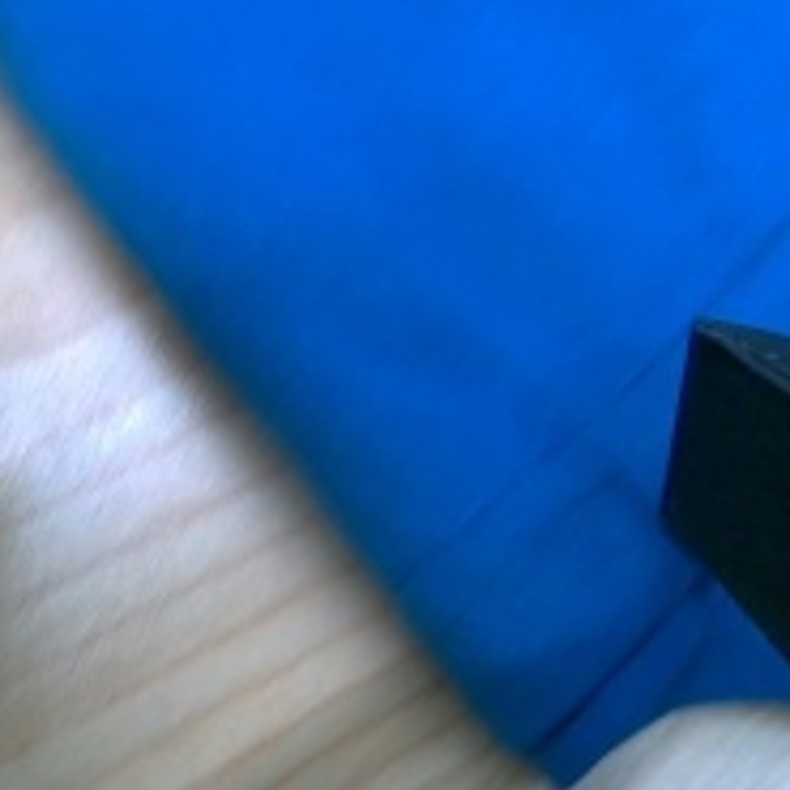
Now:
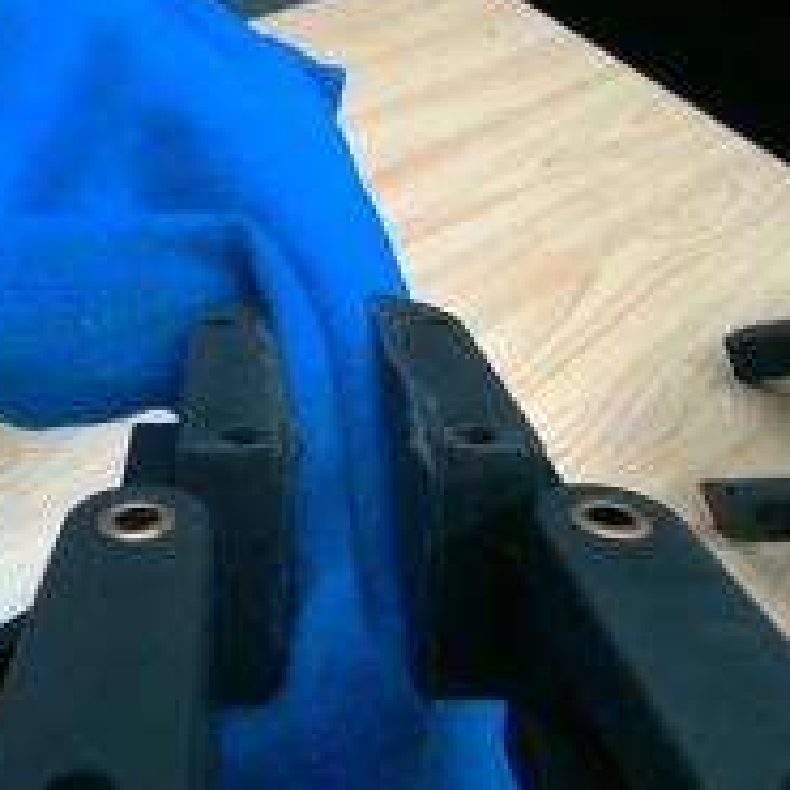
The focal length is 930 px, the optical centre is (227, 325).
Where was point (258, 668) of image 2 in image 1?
moved
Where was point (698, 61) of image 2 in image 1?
out of view
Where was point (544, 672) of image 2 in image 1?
on the gripper
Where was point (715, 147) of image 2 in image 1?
out of view
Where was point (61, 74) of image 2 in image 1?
out of view
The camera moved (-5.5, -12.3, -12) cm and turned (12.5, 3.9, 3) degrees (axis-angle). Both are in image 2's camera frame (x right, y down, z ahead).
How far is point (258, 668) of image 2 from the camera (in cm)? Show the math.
Match in image 1: it moved, so can't triangulate
Depth by eye ~ 7.6 cm
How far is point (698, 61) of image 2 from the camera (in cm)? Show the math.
Match in image 1: out of view, so can't triangulate
Depth by eye ~ 108.9 cm
